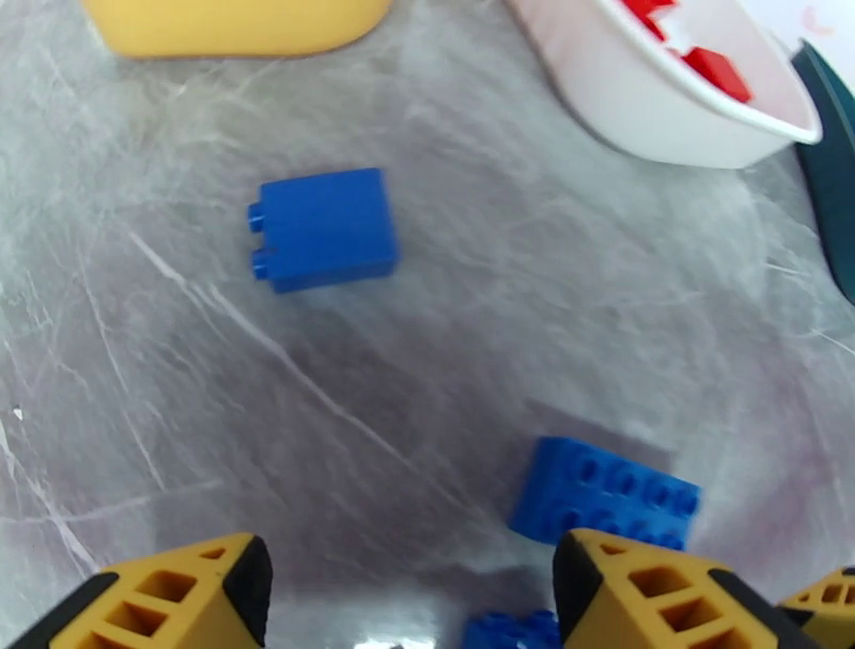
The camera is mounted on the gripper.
Q: Which side of the smooth yellow tray at (140,28) would you tap to send it toward the middle of the picture, left or right?
A: left
Q: After flipping this image so top swaps with bottom, is the smooth yellow tray at (140,28) on the left or right?
A: left
